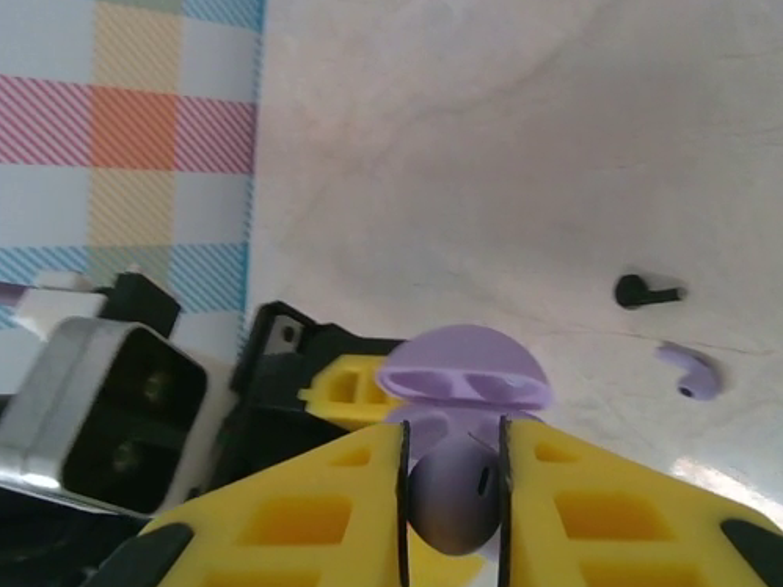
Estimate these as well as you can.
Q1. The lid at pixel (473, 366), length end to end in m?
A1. 0.041 m

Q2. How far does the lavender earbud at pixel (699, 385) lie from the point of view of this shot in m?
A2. 0.259 m

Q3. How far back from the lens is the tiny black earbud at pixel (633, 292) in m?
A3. 0.283 m

